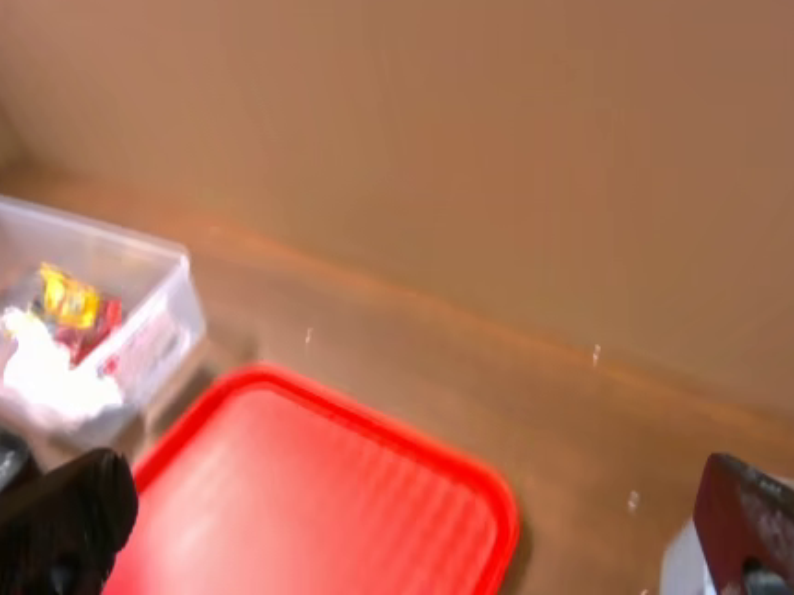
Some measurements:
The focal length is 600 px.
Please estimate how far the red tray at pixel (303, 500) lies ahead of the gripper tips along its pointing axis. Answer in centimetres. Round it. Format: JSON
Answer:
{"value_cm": 28}
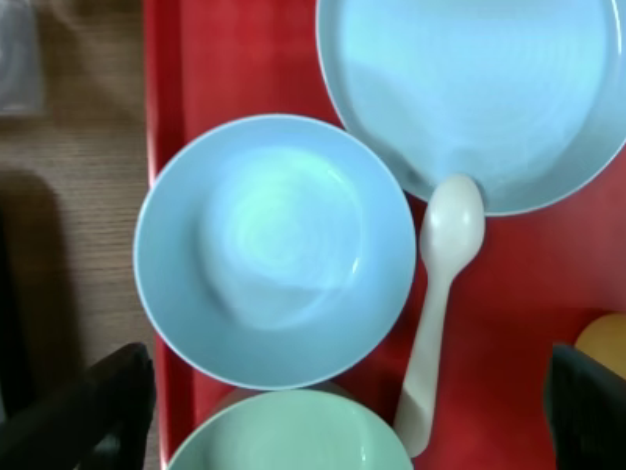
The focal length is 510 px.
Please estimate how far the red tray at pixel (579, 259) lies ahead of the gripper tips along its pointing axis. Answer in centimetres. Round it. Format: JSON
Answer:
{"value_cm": 18}
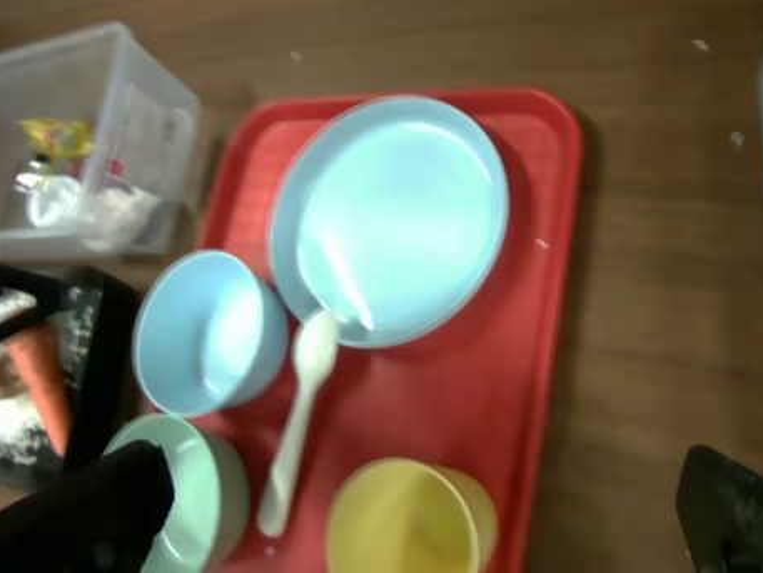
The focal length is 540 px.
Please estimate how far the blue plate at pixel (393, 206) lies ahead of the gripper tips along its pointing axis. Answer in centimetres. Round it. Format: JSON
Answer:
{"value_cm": 31}
